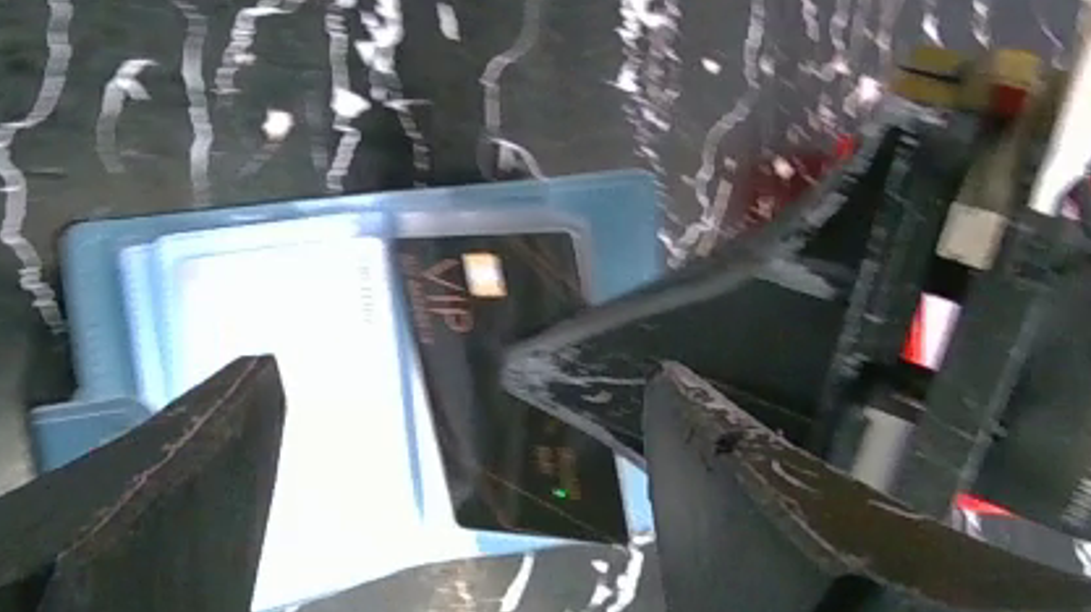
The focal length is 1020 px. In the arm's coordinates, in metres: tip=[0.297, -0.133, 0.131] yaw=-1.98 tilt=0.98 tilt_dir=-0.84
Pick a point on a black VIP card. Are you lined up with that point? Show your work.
Black VIP card: at (527, 474)
Where the gripper would land if lowered vertically: (213, 323)
Offset right in the image ~ 0.076 m
Offset up in the image ~ -0.040 m
Image right, in the arm's axes = (cos(yaw), sin(yaw)) = (cos(-1.98), sin(-1.98)) = (-0.398, -0.917)
Image up, in the arm's axes = (-sin(yaw), cos(yaw)) = (0.917, -0.398)
Move = offset right * image right + offset up * image up = 0.076 * (-0.398, -0.917) + (-0.040) * (0.917, -0.398) = (-0.067, -0.054) m
New position = tip + move = (0.297, -0.133) + (-0.067, -0.054) = (0.230, -0.187) m
Length of the move = sqrt((-0.067)**2 + (-0.054)**2) = 0.086 m
Lined up (within 0.02 m)? 0.086 >= 0.02, so no
